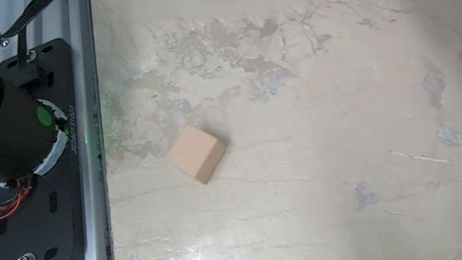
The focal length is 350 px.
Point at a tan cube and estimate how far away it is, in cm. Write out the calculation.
Location: (196, 152)
Edge pixels: (175, 140), (216, 164)
Size in pixels = √((216 − 175)² + (164 − 140)²) = 48 px
Actual size ≈ 3.4 cm
Distance from the camera = focal length × actual size / size in pixels = 350 × 3.4 / 48 = 24.8 cm
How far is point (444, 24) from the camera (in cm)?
27.5
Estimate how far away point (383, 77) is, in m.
0.26
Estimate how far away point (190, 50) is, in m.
0.31
